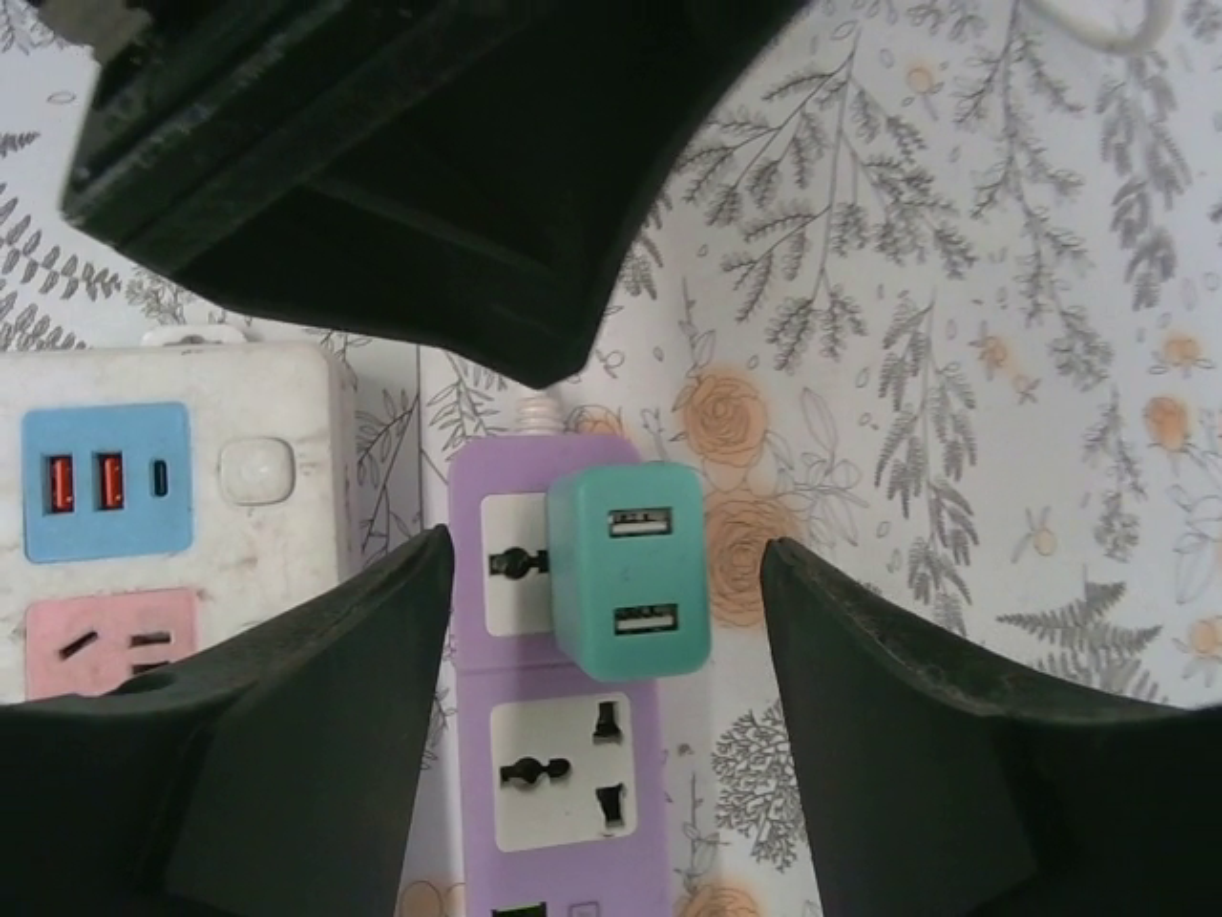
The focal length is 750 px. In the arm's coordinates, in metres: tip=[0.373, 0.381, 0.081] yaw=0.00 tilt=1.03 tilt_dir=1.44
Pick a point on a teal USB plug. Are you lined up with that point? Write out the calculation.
Teal USB plug: at (625, 524)
Going straight down, the gripper lands at: (606, 552)
Offset right in the picture ≈ 0.001 m
Offset up in the picture ≈ 0.005 m
Picture right, in the arm's axes = (cos(yaw), sin(yaw)) = (cos(0.00), sin(0.00)) = (1.000, 0.000)
Picture up, in the arm's axes = (-sin(yaw), cos(yaw)) = (0.000, 1.000)
Move = offset right * picture right + offset up * picture up = 0.001 * (1.000, 0.000) + 0.005 * (0.000, 1.000) = (0.001, 0.005) m
Goal = tip + move = (0.373, 0.381) + (0.001, 0.005) = (0.374, 0.386) m
Distance to move = sqrt(0.001^2 + 0.005^2) = 0.005 m
Lined up (within 0.02 m)? 0.005 < 0.02, so yes
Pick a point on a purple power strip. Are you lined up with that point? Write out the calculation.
Purple power strip: at (617, 877)
Going straight down, the gripper lands at: (606, 552)
Offset right in the picture ≈ 0.011 m
Offset up in the picture ≈ -0.076 m
Picture right, in the arm's axes = (cos(yaw), sin(yaw)) = (cos(0.00), sin(0.00)) = (1.000, 0.000)
Picture up, in the arm's axes = (-sin(yaw), cos(yaw)) = (0.000, 1.000)
Move = offset right * picture right + offset up * picture up = 0.011 * (1.000, 0.000) + (-0.076) * (0.000, 1.000) = (0.011, -0.076) m
Goal = tip + move = (0.373, 0.381) + (0.011, -0.076) = (0.384, 0.305) m
Distance to move = sqrt(0.011^2 + (-0.076)^2) = 0.077 m
Lined up (within 0.02 m)? 0.077 >= 0.02, so no
